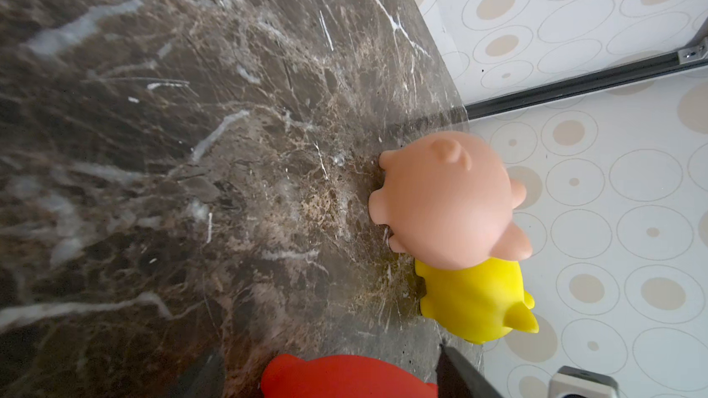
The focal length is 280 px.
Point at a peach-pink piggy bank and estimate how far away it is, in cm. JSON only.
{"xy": [447, 199], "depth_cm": 20.6}
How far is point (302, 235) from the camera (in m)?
0.173
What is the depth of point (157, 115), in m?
0.109
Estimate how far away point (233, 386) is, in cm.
12.7
